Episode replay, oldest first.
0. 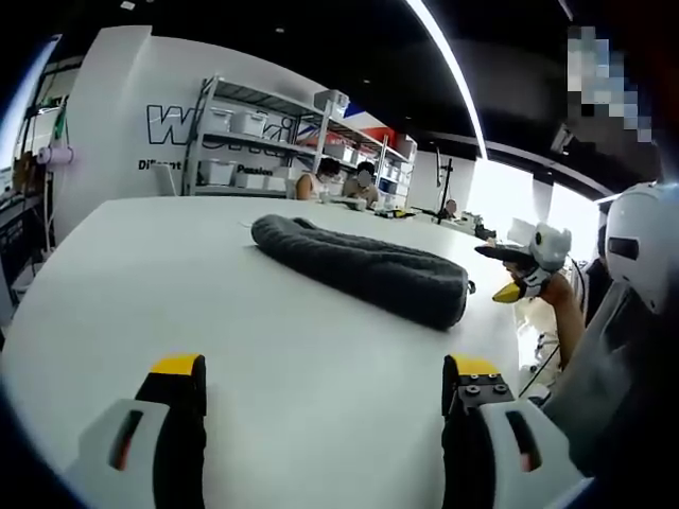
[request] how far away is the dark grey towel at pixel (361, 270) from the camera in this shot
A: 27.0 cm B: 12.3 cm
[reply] A
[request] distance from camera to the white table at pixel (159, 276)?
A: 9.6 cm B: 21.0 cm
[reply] B
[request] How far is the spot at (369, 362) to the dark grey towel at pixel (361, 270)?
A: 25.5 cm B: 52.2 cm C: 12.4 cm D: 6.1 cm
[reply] C
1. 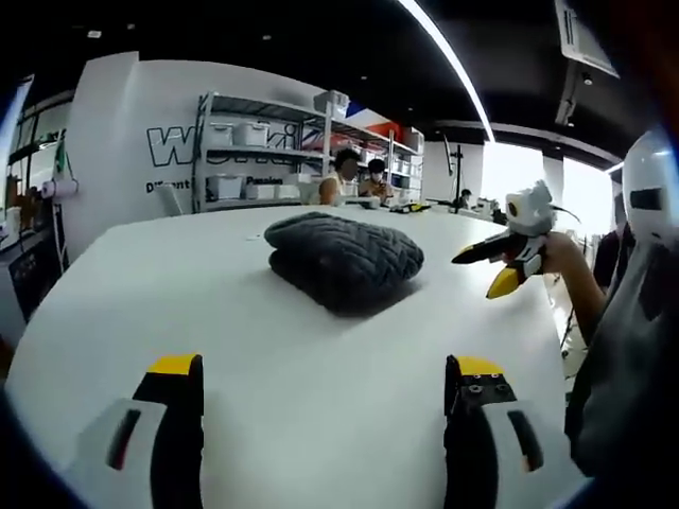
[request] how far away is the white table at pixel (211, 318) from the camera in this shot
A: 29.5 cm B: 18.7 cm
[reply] B
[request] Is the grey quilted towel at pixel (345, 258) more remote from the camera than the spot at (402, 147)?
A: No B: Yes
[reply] A
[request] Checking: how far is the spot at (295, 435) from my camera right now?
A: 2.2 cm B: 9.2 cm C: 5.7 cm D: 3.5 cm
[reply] B
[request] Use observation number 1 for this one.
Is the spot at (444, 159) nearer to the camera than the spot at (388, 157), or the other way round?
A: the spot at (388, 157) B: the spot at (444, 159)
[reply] A
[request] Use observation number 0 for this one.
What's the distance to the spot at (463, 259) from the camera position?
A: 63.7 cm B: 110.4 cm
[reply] A
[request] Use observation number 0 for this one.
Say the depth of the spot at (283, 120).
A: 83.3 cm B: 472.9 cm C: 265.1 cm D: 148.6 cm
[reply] C
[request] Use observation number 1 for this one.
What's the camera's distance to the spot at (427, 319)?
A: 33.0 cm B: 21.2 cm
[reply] B
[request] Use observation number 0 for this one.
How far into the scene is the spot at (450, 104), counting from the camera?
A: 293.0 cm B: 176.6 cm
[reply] A
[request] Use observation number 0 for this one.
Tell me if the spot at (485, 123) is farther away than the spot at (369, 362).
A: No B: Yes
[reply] B
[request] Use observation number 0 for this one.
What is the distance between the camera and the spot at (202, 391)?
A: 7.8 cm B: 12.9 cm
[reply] A
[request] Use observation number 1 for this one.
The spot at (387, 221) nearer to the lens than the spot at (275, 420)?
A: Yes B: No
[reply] B
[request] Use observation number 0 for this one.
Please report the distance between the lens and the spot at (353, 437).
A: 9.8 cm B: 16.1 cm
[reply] A
